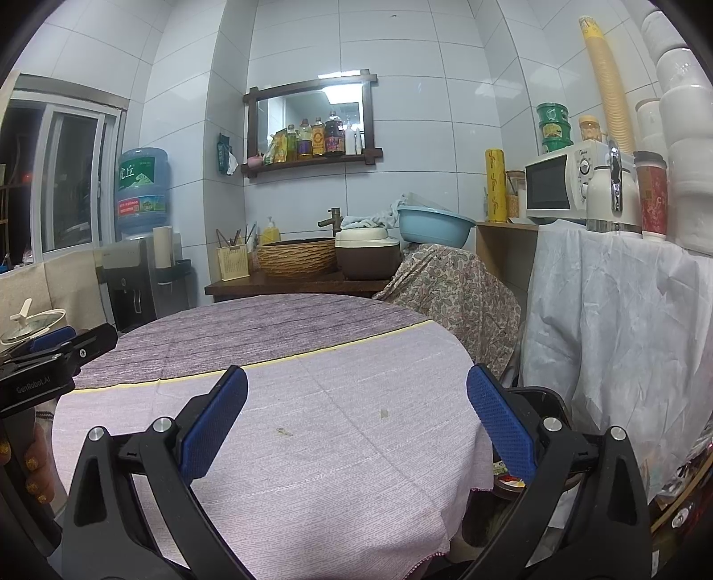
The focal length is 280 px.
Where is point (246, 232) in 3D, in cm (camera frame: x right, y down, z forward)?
(-63.2, -31.2, 144.5)

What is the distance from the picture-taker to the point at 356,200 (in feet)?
4.532

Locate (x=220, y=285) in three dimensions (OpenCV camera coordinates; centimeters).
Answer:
(-59.7, -0.9, 108.8)

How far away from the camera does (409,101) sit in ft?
4.006

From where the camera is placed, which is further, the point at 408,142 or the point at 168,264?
the point at 408,142

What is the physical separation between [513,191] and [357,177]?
789 mm

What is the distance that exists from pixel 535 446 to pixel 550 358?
728 mm

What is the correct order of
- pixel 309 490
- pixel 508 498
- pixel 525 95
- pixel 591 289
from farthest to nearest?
1. pixel 525 95
2. pixel 591 289
3. pixel 508 498
4. pixel 309 490

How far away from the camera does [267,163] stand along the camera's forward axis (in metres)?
1.284

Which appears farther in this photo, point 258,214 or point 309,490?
point 258,214

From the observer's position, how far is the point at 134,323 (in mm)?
916

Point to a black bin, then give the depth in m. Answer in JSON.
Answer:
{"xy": [546, 397], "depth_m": 0.485}

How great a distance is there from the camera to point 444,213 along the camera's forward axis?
96.4 centimetres

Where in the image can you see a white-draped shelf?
[624,312]

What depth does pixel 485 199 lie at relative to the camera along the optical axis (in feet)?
4.312

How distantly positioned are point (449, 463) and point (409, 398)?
11.8cm

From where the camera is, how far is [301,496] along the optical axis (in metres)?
0.185

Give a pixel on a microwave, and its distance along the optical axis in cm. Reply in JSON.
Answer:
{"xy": [562, 188], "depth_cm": 67.1}

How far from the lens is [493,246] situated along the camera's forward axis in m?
1.343

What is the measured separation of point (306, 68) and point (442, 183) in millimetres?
1053
